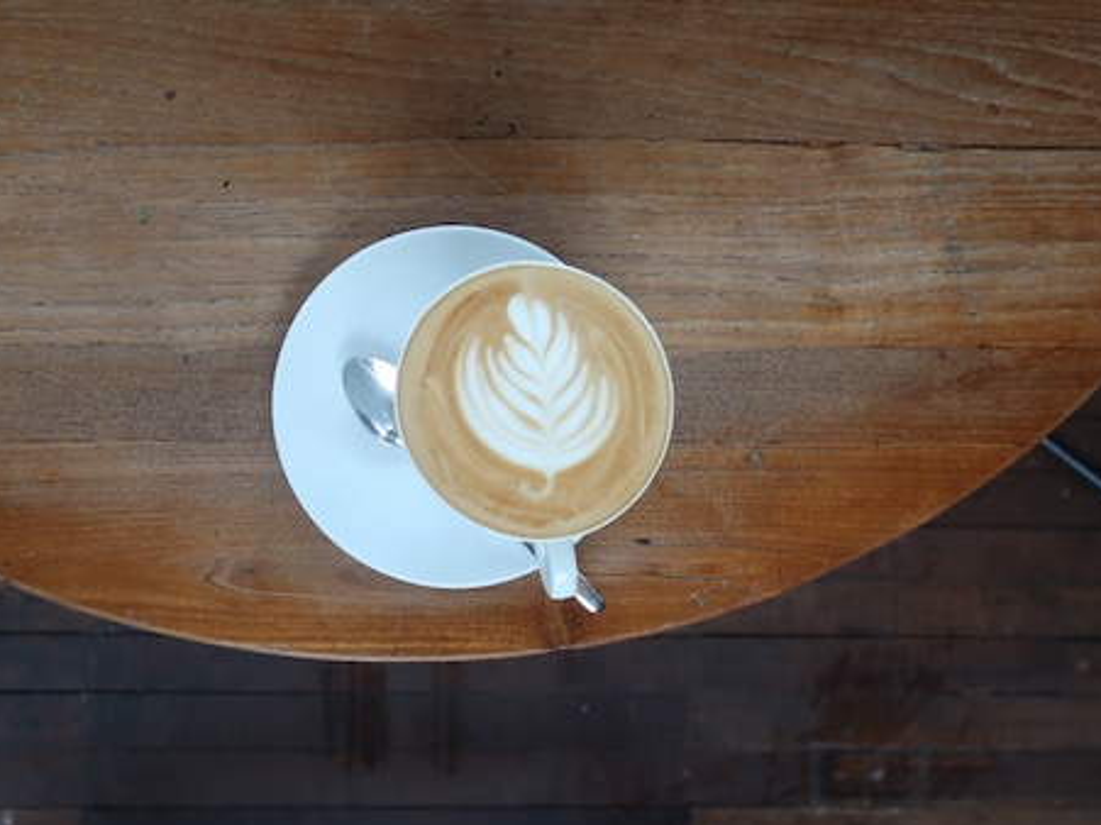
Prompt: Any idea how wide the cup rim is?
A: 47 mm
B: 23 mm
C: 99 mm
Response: C

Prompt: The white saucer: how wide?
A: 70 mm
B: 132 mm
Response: B

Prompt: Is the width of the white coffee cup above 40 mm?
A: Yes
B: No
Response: A

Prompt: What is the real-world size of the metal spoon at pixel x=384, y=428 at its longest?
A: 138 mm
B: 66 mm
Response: A

